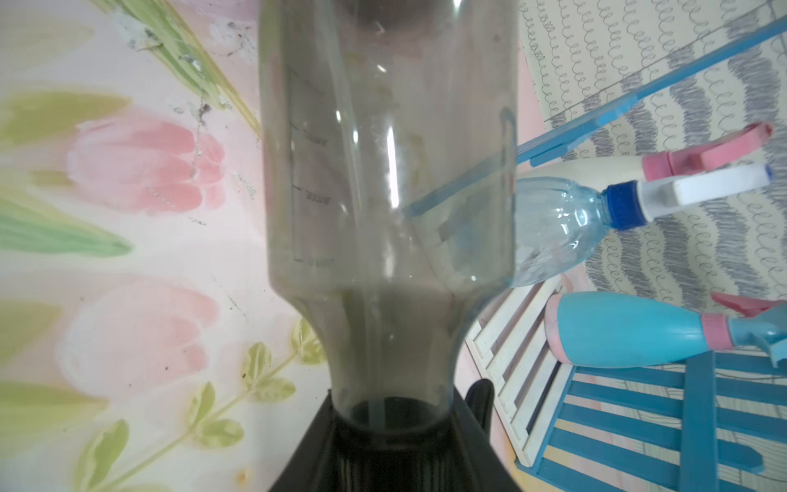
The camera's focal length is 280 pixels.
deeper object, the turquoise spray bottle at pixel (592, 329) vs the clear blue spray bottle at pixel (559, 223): turquoise spray bottle
